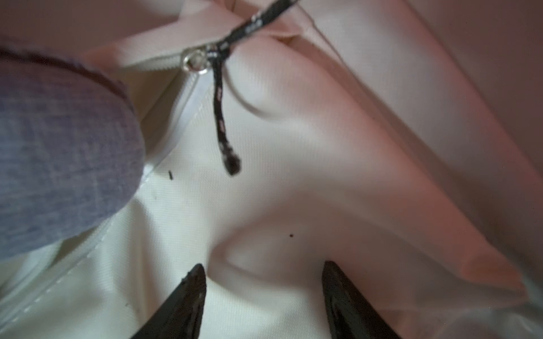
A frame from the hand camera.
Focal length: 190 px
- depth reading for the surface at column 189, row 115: 9.6 cm
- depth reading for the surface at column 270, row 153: 9.5 cm
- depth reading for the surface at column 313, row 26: 8.4 cm
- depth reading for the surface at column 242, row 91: 8.7 cm
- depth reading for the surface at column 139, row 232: 10.7 cm
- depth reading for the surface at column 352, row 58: 8.4 cm
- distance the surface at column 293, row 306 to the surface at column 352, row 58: 11.5 cm
